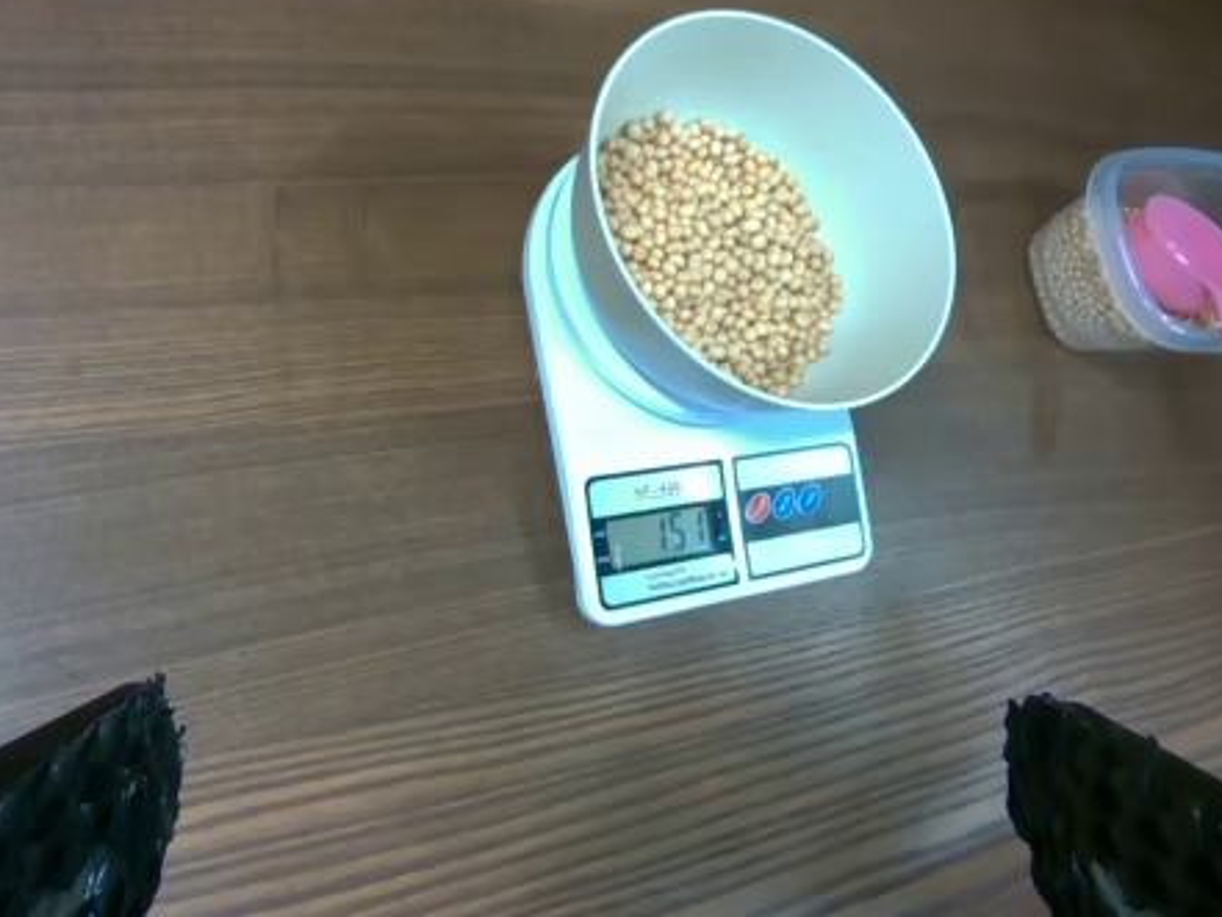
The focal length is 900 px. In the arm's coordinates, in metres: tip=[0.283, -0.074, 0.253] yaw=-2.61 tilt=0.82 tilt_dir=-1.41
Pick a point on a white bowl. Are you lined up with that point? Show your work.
White bowl: pixel (727, 67)
Spot straight below the gripper: (345, 701)
Error right in the image ~ 0.125 m
Error up in the image ~ 0.260 m
Image right, in the arm's axes = (cos(yaw), sin(yaw)) = (cos(-2.61), sin(-2.61)) = (-0.862, -0.507)
Image up, in the arm's axes = (-sin(yaw), cos(yaw)) = (0.507, -0.862)
Move = error right * image right + error up * image up = 0.125 * (-0.862, -0.507) + 0.260 * (0.507, -0.862) = (0.024, -0.287) m
Goal = tip + move = (0.283, -0.074) + (0.024, -0.287) = (0.307, -0.361) m
Distance to move = sqrt(0.024**2 + (-0.287)**2) = 0.288 m
Lined up (within 0.02 m)? 0.288 >= 0.02, so no
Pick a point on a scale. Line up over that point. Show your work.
Scale: pixel (713, 497)
Spot straight below the gripper: (345, 701)
Error right in the image ~ 0.148 m
Error up in the image ~ 0.088 m
Image right, in the arm's axes = (cos(yaw), sin(yaw)) = (cos(-2.61), sin(-2.61)) = (-0.862, -0.507)
Image up, in the arm's axes = (-sin(yaw), cos(yaw)) = (0.507, -0.862)
Move = error right * image right + error up * image up = 0.148 * (-0.862, -0.507) + 0.088 * (0.507, -0.862) = (-0.083, -0.151) m
Goal = tip + move = (0.283, -0.074) + (-0.083, -0.151) = (0.200, -0.225) m
Distance to move = sqrt((-0.083)**2 + (-0.151)**2) = 0.172 m
Lined up before moving (within 0.02 m)? 0.172 >= 0.02, so no
